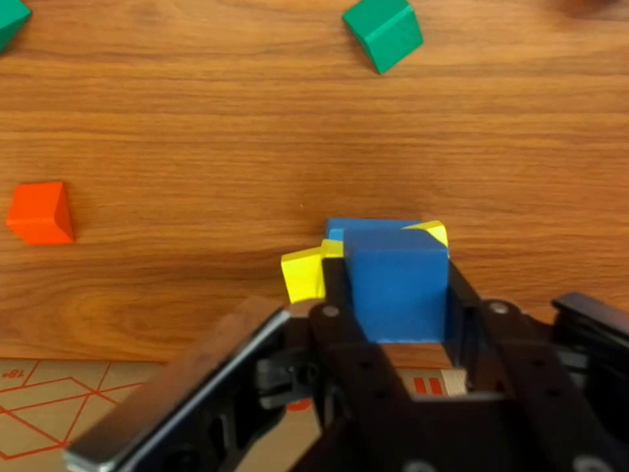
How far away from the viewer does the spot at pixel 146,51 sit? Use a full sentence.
The photo places the spot at pixel 146,51 at a depth of 28 cm.
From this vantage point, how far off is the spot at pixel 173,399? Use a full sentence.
The estimated depth of the spot at pixel 173,399 from the camera is 9 cm.
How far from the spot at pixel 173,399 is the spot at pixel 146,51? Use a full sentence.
Measured in 3D, the distance from the spot at pixel 146,51 to the spot at pixel 173,399 is 24 cm.
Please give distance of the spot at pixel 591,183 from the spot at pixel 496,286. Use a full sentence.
As the crow flies, the spot at pixel 591,183 to the spot at pixel 496,286 is 9 cm.
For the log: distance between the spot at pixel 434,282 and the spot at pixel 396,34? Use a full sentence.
From the spot at pixel 434,282 to the spot at pixel 396,34 it is 17 cm.
